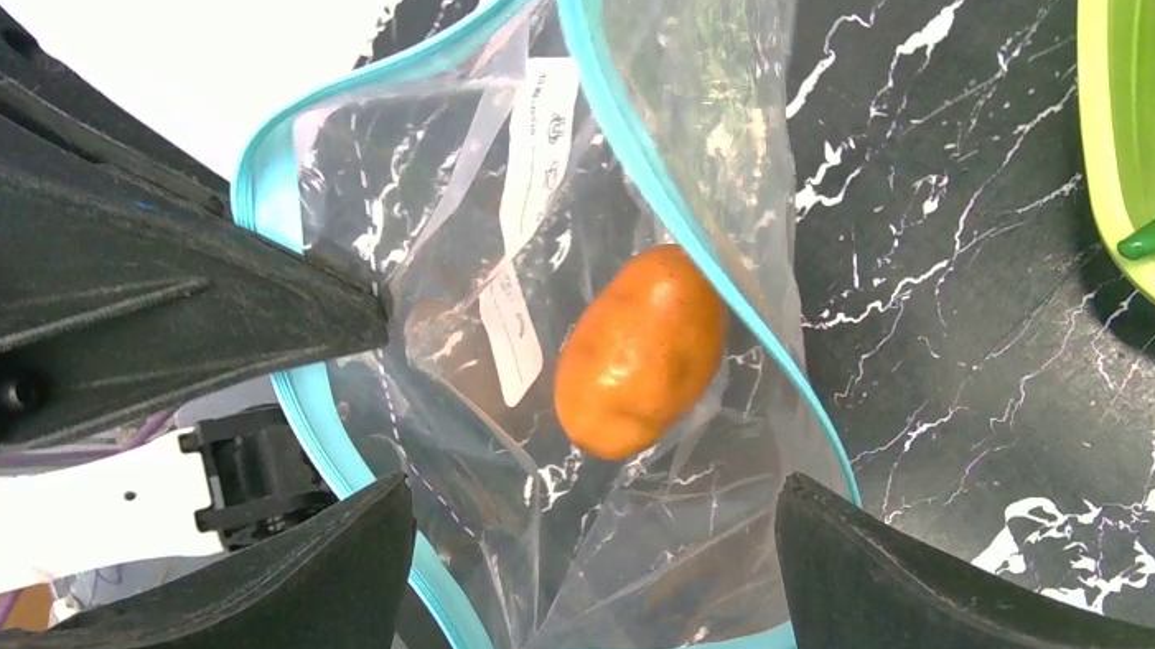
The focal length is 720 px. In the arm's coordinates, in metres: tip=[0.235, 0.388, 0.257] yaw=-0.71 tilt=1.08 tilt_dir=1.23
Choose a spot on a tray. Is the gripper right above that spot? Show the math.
Tray: pixel (1116, 155)
Where the gripper would land: (869, 469)
Gap right in the picture ≈ 0.102 m
Gap up in the picture ≈ 0.105 m
Picture right, in the arm's axes = (cos(yaw), sin(yaw)) = (cos(-0.71), sin(-0.71)) = (0.758, -0.652)
Picture up, in the arm's axes = (-sin(yaw), cos(yaw)) = (0.652, 0.758)
Move = gap right * picture right + gap up * picture up = 0.102 * (0.758, -0.652) + 0.105 * (0.652, 0.758) = (0.146, 0.013) m
New position = tip + move = (0.235, 0.388) + (0.146, 0.013) = (0.381, 0.401) m
Distance to move = sqrt(0.146^2 + 0.013^2) = 0.147 m
Lined up (within 0.02 m)? 0.147 >= 0.02, so no
